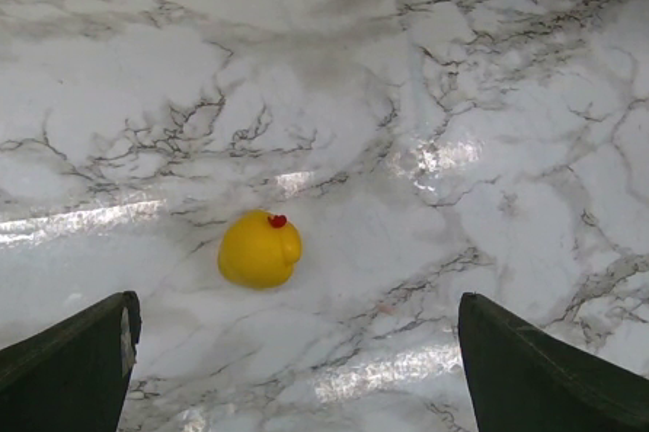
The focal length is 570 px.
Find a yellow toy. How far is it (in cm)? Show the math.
Location: (261, 250)
Endpoints: (223, 240), (297, 259)
Apparent size = sqrt((297 - 223)^2 + (259 - 240)^2) = 76 px
Real size: about 3.6 cm
Distance from the camera = focal length * real size / apparent size = 570 * 3.6 / 76 = 27.0 cm
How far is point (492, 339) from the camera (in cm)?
12.0
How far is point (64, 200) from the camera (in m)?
0.29
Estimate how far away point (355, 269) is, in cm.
33.3
